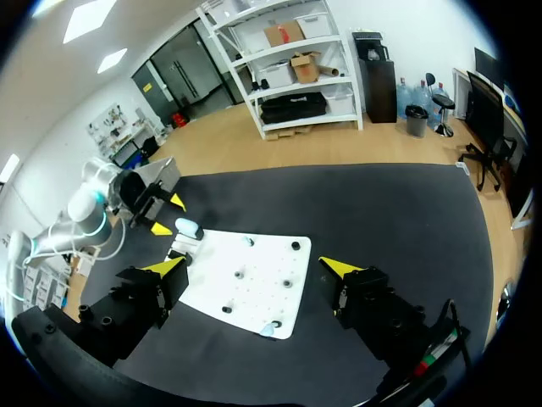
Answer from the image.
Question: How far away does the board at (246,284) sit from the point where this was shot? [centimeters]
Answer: It's about 26 centimeters away.

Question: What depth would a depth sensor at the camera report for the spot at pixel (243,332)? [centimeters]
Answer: 21 centimeters from the camera.

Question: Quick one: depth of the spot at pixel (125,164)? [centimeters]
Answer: It's 294 centimeters away.

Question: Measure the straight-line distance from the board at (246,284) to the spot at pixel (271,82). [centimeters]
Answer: They're about 177 centimeters apart.

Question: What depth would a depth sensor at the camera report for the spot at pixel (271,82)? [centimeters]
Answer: That's 149 centimeters.

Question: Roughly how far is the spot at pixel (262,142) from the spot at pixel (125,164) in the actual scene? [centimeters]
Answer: Around 296 centimeters.

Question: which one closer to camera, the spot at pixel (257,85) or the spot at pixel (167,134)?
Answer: The spot at pixel (257,85), I think.

